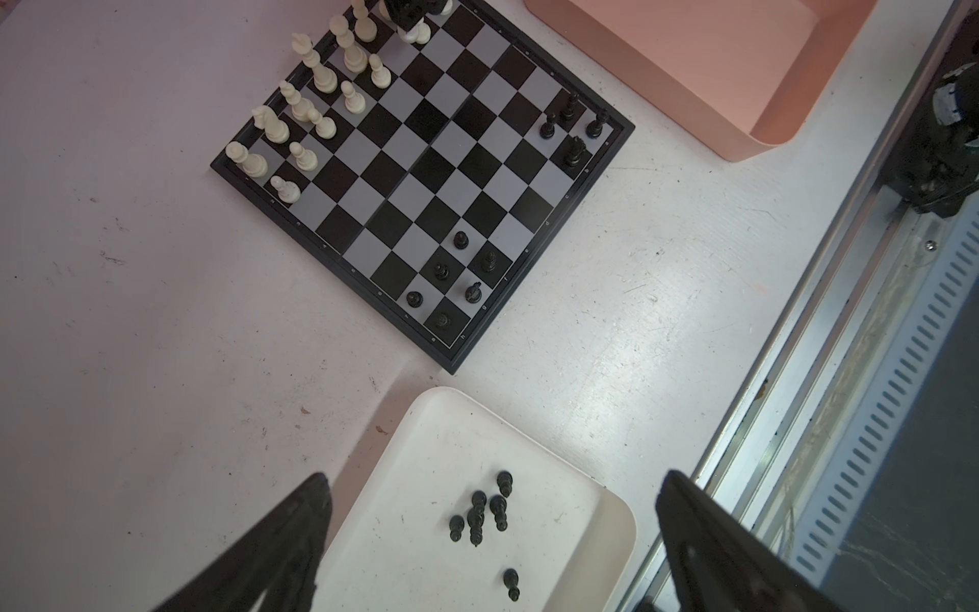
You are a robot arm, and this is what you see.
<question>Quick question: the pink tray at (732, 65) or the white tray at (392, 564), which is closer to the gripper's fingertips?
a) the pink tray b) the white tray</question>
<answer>b</answer>
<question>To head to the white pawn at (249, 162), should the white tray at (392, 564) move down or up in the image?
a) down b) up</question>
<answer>b</answer>
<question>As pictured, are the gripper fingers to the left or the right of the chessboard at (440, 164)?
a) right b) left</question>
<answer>a</answer>
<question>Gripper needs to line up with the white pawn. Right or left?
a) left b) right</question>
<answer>a</answer>
